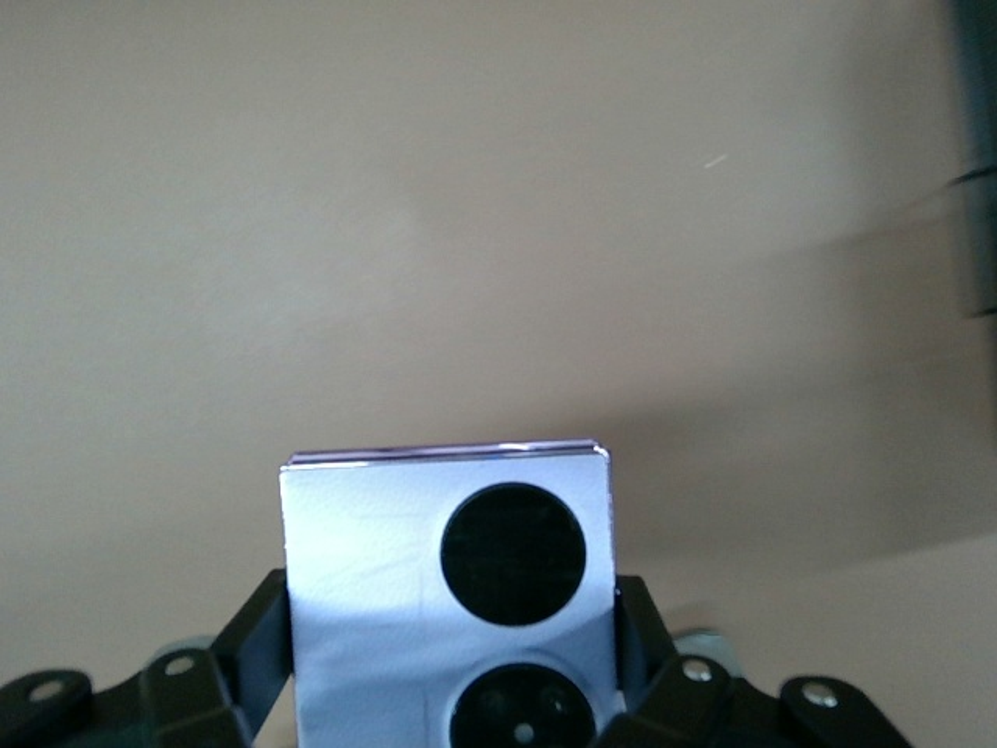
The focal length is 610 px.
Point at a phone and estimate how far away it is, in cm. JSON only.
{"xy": [452, 572], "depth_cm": 13.3}
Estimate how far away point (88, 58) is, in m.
0.355
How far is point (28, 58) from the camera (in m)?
0.354
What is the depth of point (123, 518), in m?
0.373
